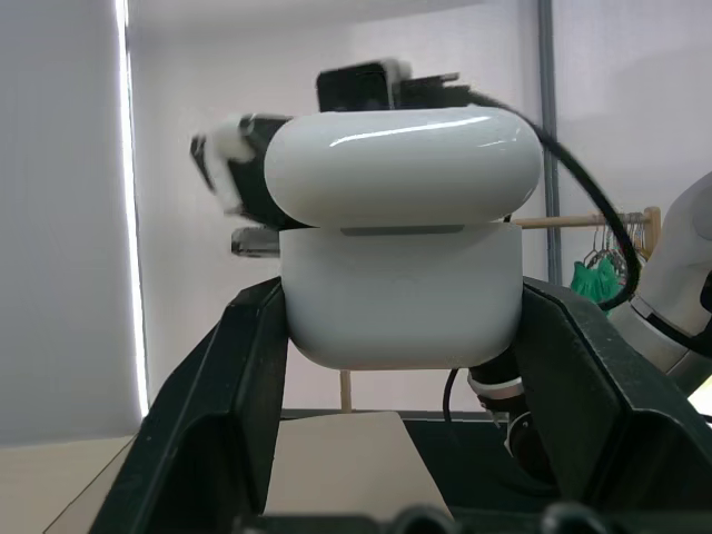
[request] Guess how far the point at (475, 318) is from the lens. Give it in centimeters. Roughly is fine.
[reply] ~9 centimeters
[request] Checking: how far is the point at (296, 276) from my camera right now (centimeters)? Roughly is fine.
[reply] ~9 centimeters
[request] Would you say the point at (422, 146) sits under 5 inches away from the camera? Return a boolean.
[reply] true
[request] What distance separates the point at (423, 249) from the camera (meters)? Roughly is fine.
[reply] ~0.09 meters
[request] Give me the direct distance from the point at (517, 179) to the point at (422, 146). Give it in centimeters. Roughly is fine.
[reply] ~2 centimeters
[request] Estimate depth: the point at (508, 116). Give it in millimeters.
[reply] ~74 millimeters
